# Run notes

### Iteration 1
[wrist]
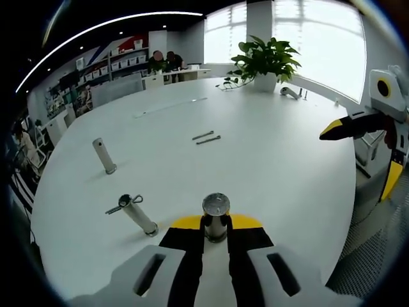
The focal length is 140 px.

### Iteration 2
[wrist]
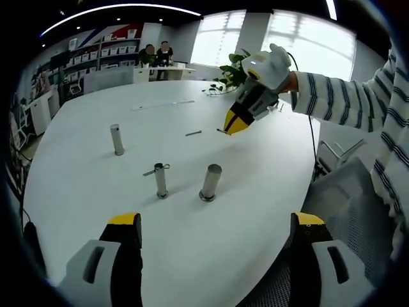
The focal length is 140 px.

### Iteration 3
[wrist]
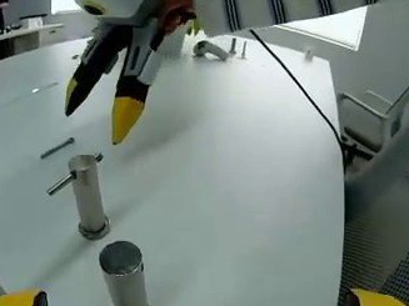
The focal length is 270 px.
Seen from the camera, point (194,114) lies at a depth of 41.6 cm.
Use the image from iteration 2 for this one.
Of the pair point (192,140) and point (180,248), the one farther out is point (192,140).
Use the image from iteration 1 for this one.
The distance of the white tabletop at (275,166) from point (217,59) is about 385.8 cm.
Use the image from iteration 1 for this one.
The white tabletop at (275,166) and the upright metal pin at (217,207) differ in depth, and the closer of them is the upright metal pin.
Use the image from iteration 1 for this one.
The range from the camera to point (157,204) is 15.6 cm.
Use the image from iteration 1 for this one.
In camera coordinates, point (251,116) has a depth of 37.4 cm.
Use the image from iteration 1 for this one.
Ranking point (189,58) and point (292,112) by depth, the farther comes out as point (189,58).
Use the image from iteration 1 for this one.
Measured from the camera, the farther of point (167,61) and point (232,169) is point (167,61).
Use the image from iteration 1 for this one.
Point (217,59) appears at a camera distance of 302.0 cm.
